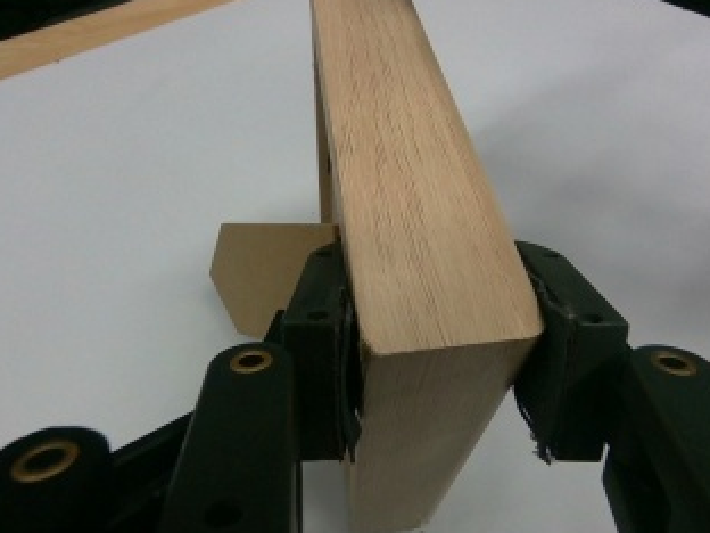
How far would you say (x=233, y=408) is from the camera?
0.207 ft

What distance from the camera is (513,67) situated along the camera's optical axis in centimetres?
33.6

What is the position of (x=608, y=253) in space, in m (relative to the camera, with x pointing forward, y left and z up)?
(0.232, -0.124, 0.006)

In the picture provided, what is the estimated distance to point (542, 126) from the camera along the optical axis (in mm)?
294

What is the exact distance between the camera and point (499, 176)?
0.266m

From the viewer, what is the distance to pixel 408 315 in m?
0.075

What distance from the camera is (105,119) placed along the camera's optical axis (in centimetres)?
29.8

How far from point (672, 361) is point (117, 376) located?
7.49 inches

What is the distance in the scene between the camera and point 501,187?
0.260 meters

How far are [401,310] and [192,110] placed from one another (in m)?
0.270

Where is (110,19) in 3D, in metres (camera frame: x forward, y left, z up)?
(0.416, 0.201, 0.204)

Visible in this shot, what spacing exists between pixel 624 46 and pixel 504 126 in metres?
0.154

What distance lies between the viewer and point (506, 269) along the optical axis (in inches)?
3.17

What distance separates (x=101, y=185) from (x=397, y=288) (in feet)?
0.772

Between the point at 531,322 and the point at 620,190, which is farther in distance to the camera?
the point at 620,190

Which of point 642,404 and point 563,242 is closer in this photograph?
point 642,404

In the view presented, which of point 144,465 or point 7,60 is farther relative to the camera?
point 7,60

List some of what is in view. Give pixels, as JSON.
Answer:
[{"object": "wooden block", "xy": [406, 199]}]
